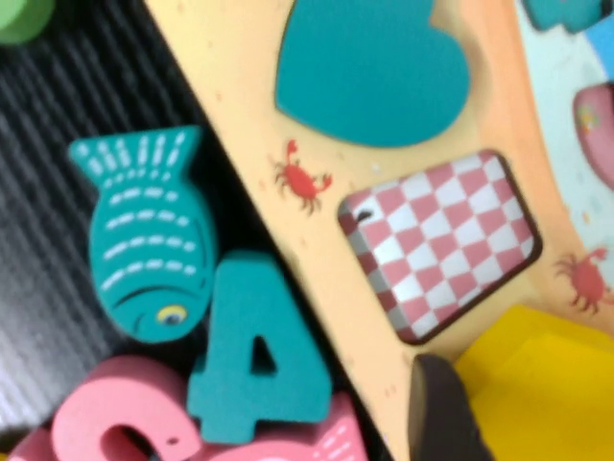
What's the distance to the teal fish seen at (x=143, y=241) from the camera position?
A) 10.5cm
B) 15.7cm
A) 10.5cm
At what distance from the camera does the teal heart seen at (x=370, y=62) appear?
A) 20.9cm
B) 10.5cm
B) 10.5cm
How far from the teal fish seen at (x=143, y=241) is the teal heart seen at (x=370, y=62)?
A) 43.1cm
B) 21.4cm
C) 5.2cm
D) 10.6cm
C) 5.2cm
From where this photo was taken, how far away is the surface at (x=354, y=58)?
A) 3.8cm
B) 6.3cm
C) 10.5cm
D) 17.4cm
C) 10.5cm
